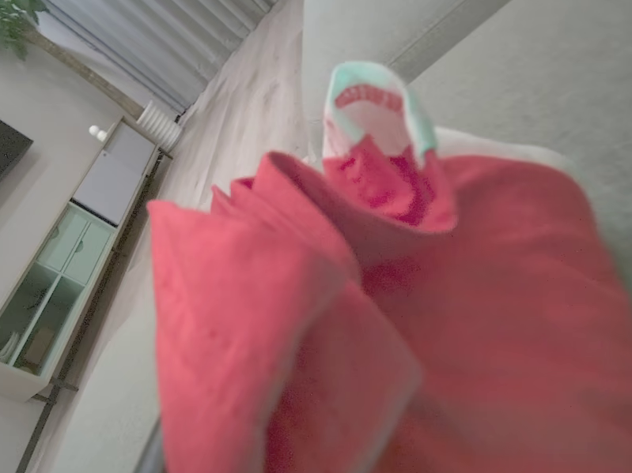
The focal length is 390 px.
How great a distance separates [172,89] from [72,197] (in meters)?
1.956

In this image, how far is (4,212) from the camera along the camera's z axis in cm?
202.8

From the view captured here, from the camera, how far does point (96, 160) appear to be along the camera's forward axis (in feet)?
7.680

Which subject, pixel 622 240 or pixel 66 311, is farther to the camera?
pixel 66 311

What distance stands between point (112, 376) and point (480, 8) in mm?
546

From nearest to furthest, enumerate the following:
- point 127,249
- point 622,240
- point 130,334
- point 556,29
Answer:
1. point 622,240
2. point 556,29
3. point 130,334
4. point 127,249

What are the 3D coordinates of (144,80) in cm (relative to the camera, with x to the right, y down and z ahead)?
(-163.1, -150.2, 355.8)

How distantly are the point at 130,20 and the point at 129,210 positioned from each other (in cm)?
195.7

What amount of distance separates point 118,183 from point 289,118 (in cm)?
144.9

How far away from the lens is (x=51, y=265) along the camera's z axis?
1.832m

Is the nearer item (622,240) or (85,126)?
(622,240)

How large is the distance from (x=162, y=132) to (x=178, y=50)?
0.882 metres

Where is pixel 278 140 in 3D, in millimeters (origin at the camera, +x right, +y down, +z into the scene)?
(-147, -369, 1507)

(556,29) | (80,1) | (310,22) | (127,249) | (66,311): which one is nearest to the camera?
(556,29)

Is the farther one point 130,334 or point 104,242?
point 104,242

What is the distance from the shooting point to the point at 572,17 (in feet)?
0.703

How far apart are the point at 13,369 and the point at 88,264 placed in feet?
2.104

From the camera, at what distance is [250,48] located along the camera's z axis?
2.936m

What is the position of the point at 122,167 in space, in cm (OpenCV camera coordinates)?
(-130.4, -48.0, 249.1)

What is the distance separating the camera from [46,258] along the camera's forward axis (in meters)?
1.827

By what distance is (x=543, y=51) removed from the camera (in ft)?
0.699

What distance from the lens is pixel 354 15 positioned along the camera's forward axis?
0.518 m

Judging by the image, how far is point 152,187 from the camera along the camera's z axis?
9.697ft
